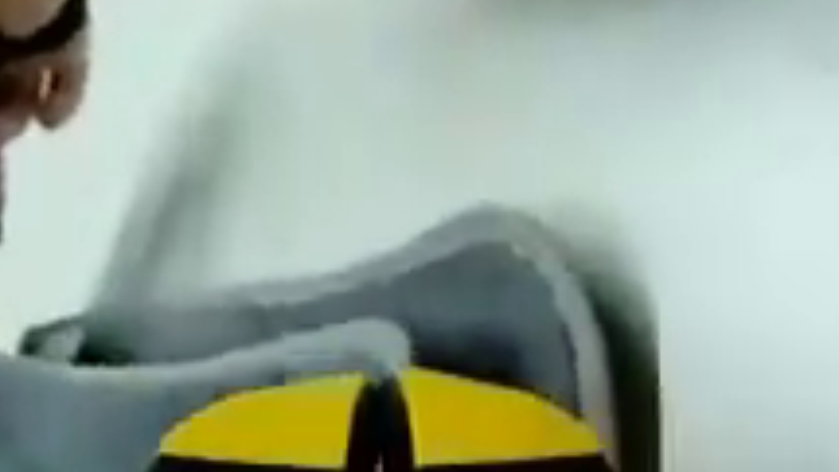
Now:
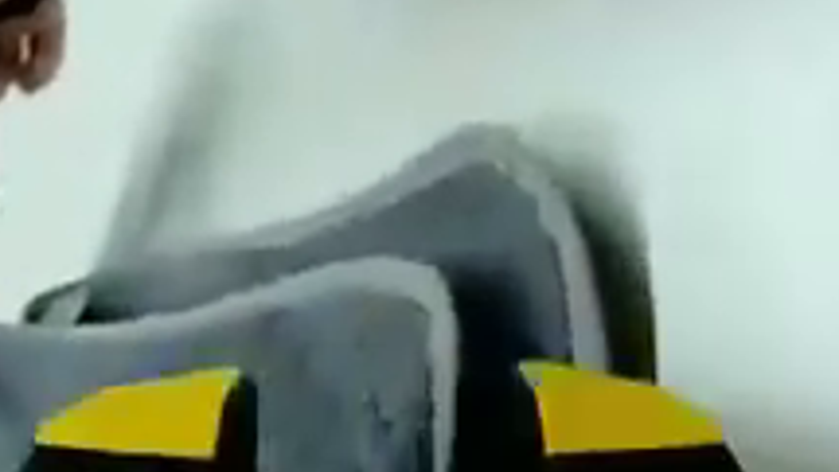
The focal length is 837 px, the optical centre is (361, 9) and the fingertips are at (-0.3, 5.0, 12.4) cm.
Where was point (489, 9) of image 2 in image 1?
[504, 86]
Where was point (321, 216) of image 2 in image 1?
[331, 278]
